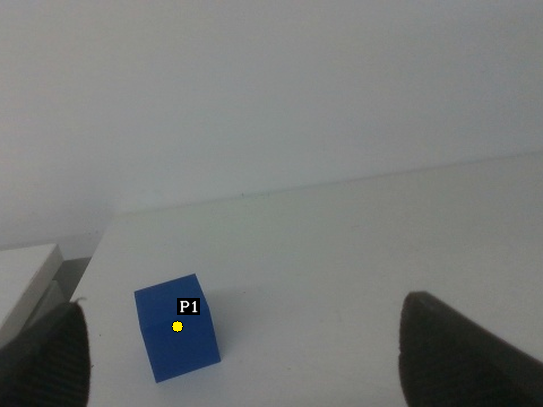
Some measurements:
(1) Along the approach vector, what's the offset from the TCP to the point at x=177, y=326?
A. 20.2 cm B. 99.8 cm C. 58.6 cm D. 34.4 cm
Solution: A. 20.2 cm
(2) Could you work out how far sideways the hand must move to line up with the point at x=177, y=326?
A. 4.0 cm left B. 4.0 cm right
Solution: A. 4.0 cm left
